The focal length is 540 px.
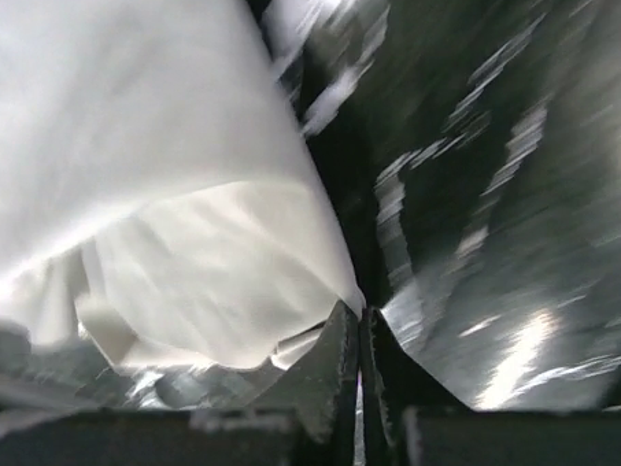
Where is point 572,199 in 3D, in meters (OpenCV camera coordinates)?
(0.060, -0.008, 0.118)

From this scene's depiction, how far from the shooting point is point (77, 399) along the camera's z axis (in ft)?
0.71

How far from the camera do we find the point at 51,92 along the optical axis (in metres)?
0.13

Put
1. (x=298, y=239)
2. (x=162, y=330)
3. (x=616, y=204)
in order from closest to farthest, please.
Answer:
(x=616, y=204)
(x=298, y=239)
(x=162, y=330)

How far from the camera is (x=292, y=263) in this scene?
14.2 centimetres

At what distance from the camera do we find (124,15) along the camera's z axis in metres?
0.12

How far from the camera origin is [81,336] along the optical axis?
0.622 ft

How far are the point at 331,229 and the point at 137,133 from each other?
5.1 centimetres

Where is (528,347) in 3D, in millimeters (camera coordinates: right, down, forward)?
(62, 33, 147)

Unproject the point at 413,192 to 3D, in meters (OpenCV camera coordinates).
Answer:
(0.025, -0.010, 0.127)

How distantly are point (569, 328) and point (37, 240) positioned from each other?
0.15 m

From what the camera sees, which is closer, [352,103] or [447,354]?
[352,103]

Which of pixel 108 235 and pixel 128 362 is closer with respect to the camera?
pixel 108 235

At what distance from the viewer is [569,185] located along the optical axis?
11.6cm

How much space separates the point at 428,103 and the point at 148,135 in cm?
6.5

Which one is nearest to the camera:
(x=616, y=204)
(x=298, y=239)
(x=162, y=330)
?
(x=616, y=204)

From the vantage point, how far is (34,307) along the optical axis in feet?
0.58

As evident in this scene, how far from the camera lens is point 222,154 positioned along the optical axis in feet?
0.41

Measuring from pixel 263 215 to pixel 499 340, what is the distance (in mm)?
75

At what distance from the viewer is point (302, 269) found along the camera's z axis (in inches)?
5.58

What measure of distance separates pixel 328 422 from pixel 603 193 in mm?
85

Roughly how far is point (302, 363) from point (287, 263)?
45 millimetres
